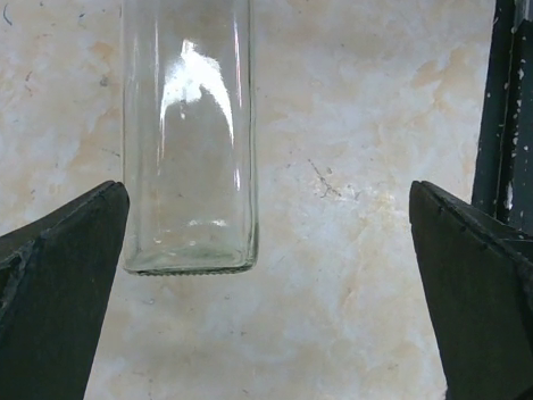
Measured left/right from the fingertips, the bottle seen at [185, 9] sits 3.3cm to the left.
Along the gripper's pointing direction, the bottle seen at [185, 9] lies ahead of the fingertips by 8.4cm.
